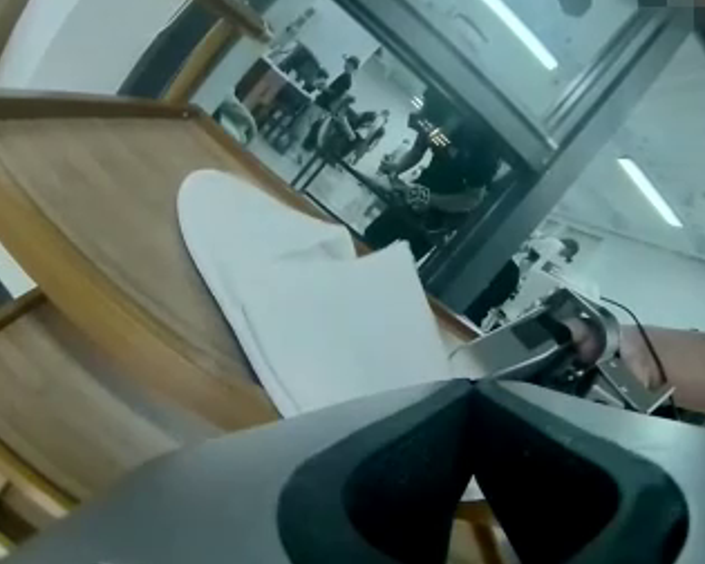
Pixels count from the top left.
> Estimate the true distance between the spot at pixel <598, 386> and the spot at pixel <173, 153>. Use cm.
38.3 centimeters
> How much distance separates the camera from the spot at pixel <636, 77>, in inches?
21.9 inches
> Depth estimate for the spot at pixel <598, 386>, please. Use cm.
19.1 centimeters
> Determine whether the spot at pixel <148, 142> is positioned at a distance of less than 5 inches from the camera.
No
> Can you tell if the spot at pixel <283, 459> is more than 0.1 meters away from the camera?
No
